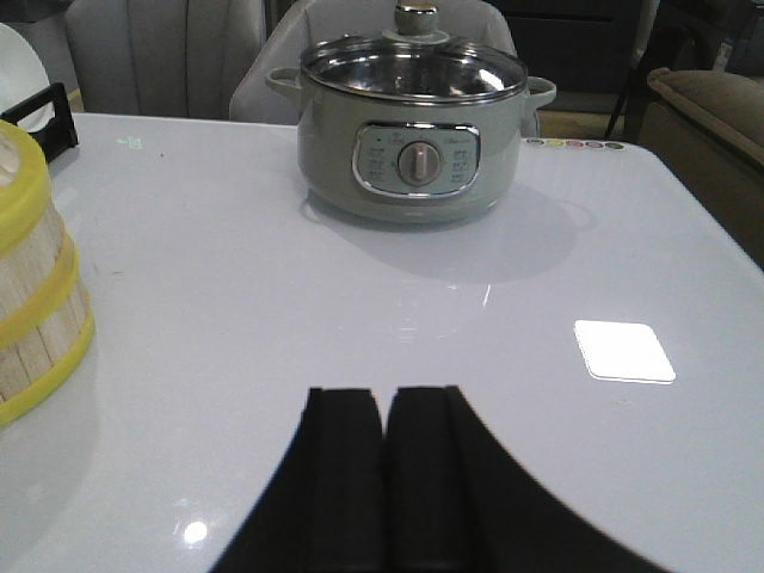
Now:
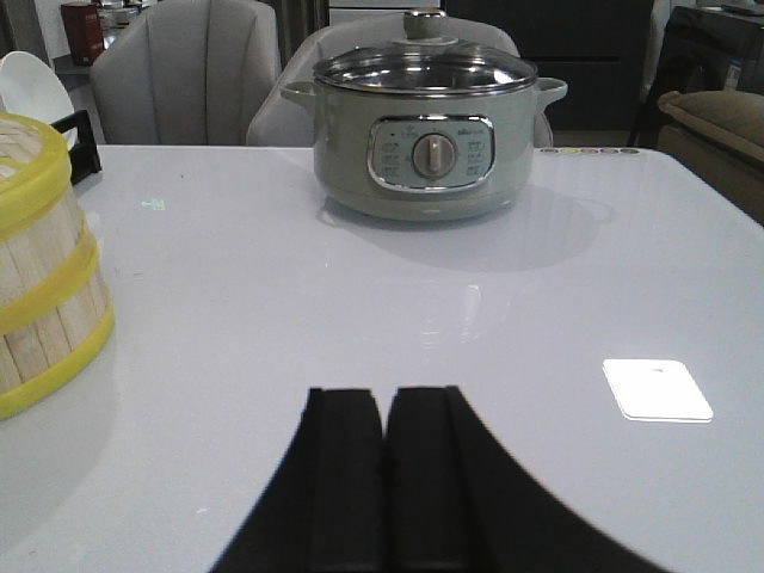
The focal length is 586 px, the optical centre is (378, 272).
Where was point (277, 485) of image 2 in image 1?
on the gripper
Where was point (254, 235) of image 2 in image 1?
[236, 230]
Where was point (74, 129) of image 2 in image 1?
[50, 103]
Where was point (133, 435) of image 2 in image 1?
[115, 457]
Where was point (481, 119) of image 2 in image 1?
[468, 129]
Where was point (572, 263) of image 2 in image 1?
[549, 275]
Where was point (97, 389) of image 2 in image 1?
[78, 405]
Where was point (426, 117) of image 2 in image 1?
[413, 125]
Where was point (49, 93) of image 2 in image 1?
[23, 66]
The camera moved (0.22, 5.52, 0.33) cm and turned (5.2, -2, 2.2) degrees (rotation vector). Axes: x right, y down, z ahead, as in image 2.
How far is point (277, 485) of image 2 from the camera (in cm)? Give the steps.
Same point in image 1: it moves with the camera, so can't triangulate
Estimated depth ~ 8.7 cm
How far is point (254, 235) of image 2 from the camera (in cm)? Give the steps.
Same point in image 1: (236, 230)
Lens distortion: small
With the camera's turn undone = (236, 230) rotated by (-5.2, 2, -2.2) degrees = (257, 288)
Shift in y = 288 - 235 = 53 px
Pixels from centre = 288 - 272 = 16 px
Depth = (focal length * move down - pixels from centre * move ahead) / shift = (586 * 5.52 - 16 * 0.33) / 53 = (3234.72 - 5.28) / 53 = 3229.44 / 53 = 60.9 cm
